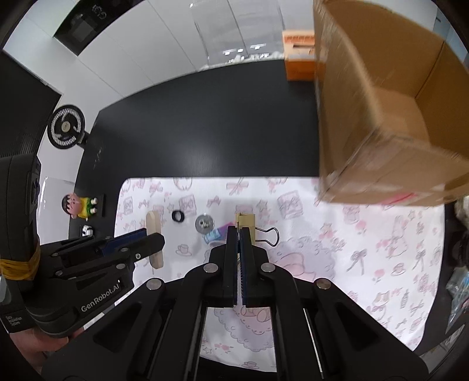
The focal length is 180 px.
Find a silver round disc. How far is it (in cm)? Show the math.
Pixel: (204, 222)
Edge pixels: (201, 215), (207, 233)
Size in pixels = sqrt((207 - 201)^2 + (233 - 215)^2) = 19 px
Physical size ≈ 3.4 cm
Depth = focal length * physical size / size in pixels = 180 * 3.4 / 19 = 32.2 cm
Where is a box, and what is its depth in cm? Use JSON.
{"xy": [298, 42], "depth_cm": 26.0}
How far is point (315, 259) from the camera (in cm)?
23.3
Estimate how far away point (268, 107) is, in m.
0.309
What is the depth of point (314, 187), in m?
0.255
